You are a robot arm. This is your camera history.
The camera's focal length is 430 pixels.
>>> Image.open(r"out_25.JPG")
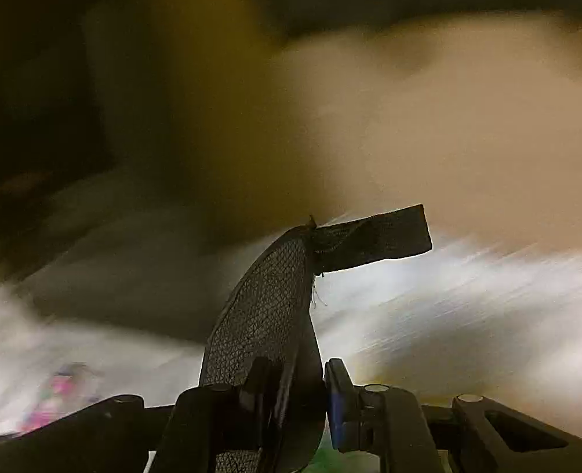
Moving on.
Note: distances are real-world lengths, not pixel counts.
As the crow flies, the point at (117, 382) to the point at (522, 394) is 40.0 centimeters.
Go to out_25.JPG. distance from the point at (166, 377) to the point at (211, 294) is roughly 10.4 centimeters
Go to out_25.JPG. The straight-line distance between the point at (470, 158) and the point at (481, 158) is 0.9 centimeters.
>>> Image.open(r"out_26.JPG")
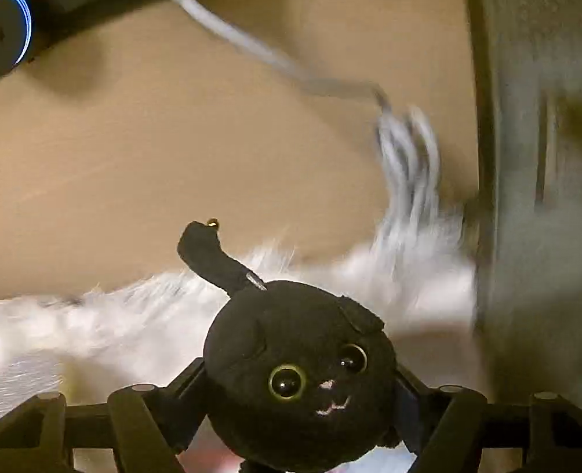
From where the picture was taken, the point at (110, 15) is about 22.6 centimeters away.
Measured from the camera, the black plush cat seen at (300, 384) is 10.5 centimeters away.
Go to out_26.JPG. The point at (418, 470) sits 6.1 centimeters from the camera.
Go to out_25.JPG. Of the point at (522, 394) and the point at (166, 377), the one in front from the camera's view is the point at (522, 394).
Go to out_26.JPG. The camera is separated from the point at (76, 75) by 24.4 centimeters.
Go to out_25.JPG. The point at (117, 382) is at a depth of 42.2 centimeters.
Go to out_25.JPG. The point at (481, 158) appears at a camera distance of 31.8 centimeters.
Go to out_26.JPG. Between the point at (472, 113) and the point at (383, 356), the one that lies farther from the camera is the point at (472, 113).
